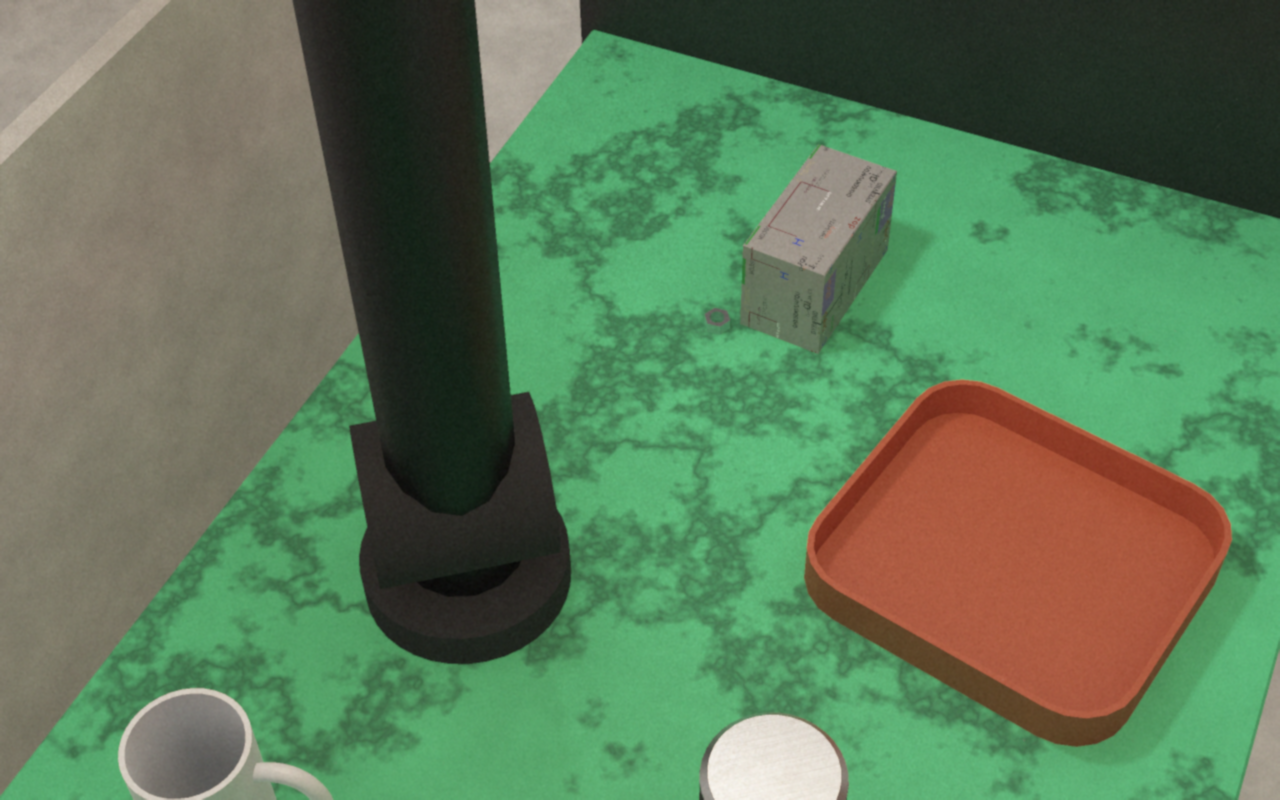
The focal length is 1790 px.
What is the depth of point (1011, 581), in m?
1.090
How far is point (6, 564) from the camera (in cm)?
131.7
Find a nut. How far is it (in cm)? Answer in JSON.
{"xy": [717, 316], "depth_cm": 124.0}
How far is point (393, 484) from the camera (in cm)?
98.3
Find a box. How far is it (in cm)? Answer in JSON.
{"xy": [817, 248], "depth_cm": 117.8}
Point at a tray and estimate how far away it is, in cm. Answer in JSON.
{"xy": [1018, 559], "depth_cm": 110.1}
